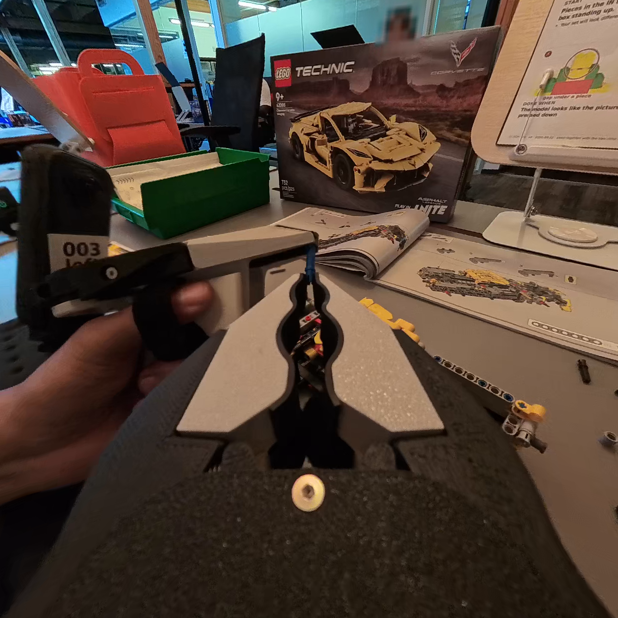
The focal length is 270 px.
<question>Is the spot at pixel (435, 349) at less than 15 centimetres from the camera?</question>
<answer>No</answer>
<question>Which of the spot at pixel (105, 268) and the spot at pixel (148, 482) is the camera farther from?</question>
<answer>spot at pixel (105, 268)</answer>
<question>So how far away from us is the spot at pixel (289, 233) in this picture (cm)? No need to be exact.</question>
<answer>14</answer>
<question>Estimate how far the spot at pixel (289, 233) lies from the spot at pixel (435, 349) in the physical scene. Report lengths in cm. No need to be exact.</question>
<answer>20</answer>
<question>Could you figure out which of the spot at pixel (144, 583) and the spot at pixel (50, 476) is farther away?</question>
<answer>spot at pixel (50, 476)</answer>
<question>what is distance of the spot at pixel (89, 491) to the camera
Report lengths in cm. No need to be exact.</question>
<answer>5</answer>
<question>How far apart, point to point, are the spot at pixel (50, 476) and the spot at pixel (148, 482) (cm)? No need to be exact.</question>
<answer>16</answer>
